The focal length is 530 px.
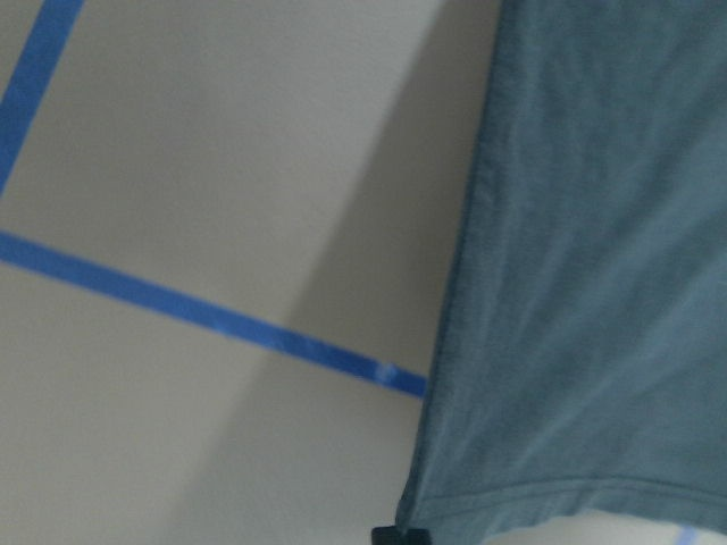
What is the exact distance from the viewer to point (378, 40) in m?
0.188

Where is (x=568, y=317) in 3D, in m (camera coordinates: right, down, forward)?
(0.085, 0.017, 0.220)

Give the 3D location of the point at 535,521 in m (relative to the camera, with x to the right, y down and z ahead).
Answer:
(0.074, 0.106, 0.227)

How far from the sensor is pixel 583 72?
0.702 ft

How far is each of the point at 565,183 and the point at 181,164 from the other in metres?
0.148

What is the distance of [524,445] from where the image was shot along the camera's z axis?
0.216 meters

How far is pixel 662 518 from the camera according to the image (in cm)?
25.9

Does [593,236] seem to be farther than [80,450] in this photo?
Yes

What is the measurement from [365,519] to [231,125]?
0.534 ft

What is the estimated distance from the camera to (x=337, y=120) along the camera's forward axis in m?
0.188

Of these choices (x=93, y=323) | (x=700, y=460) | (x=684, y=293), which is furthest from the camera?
(x=700, y=460)

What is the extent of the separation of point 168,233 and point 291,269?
43 mm

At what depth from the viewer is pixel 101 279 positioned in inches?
6.83

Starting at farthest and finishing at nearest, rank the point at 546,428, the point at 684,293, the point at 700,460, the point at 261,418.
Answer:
the point at 700,460 → the point at 684,293 → the point at 546,428 → the point at 261,418

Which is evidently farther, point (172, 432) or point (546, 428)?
point (546, 428)

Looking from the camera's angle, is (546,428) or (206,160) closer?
(206,160)

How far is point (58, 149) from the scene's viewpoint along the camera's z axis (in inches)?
6.41

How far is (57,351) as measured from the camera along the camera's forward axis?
0.568 feet

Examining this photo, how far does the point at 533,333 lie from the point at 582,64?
0.364 ft

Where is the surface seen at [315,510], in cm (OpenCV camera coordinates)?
(-1.9, 9.4, 21.0)

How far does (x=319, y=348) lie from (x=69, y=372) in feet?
0.278

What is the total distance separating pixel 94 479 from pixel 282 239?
4.17 inches

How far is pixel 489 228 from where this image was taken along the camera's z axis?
0.666 ft
